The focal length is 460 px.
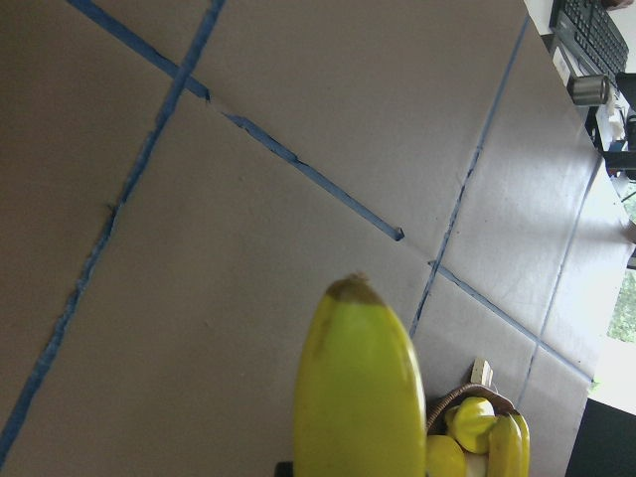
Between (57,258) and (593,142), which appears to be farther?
(593,142)

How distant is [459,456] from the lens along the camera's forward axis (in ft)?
1.634

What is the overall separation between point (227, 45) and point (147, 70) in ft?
0.217

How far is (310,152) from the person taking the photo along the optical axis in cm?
41.2

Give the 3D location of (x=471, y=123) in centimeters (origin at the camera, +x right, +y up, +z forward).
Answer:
(18.4, 14.1, 55.6)

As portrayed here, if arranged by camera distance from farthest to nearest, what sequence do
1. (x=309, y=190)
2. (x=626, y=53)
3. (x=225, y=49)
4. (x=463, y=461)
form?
(x=626, y=53), (x=463, y=461), (x=309, y=190), (x=225, y=49)

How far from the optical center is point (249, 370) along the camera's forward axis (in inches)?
15.85

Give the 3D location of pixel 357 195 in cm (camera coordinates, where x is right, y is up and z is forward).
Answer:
(3.8, 4.5, 45.4)

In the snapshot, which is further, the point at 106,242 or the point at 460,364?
the point at 460,364

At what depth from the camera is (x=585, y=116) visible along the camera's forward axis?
0.751 m

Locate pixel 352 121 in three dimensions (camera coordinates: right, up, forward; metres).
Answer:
(0.032, 0.113, 0.438)

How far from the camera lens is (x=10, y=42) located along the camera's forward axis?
266mm

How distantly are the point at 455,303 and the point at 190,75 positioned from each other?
16.45 inches

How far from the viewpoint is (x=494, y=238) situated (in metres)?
0.624

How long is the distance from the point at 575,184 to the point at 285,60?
0.592 m

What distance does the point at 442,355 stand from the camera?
1.913 ft

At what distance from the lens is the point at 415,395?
0.128 m

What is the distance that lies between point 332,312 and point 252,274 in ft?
0.880

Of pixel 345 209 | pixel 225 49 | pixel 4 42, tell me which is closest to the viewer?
pixel 4 42

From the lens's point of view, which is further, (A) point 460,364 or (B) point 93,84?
(A) point 460,364

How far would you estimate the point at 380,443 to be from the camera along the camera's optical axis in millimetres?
119

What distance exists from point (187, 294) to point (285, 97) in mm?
181

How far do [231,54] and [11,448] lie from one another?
0.311m
